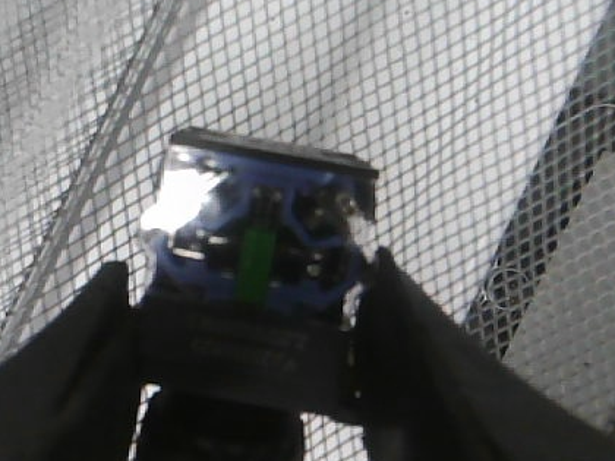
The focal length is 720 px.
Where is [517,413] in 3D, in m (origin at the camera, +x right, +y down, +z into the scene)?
(0.022, 0.019, 0.081)

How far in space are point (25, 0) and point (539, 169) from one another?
0.604 feet

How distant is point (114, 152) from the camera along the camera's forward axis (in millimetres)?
241

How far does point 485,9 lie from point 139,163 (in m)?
0.13

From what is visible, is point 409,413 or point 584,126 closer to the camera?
point 409,413

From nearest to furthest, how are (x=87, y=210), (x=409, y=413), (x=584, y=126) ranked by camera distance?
(x=409, y=413) → (x=87, y=210) → (x=584, y=126)

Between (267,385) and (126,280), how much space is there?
0.091ft

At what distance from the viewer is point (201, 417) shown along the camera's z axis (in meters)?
0.12

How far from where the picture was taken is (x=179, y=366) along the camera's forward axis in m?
0.12

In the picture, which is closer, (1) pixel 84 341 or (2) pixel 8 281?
(1) pixel 84 341

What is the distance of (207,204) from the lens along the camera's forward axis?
11.6 cm

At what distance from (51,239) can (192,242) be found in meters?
0.14

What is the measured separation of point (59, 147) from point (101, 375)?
0.17m

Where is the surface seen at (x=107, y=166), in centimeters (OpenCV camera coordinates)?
(-6.8, -2.2, 24.1)

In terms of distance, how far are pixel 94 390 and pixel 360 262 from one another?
4.8 centimetres

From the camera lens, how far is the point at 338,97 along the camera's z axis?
0.24 m

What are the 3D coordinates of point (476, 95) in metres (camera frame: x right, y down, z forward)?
(0.058, -0.046, 0.247)

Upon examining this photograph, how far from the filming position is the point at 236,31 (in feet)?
0.78

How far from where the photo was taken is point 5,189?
0.24 metres

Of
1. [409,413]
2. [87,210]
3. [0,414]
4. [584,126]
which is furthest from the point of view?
[584,126]

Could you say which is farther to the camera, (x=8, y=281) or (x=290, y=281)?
(x=8, y=281)

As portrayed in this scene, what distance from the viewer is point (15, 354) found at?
3.46 inches

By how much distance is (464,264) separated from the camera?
9.97 inches
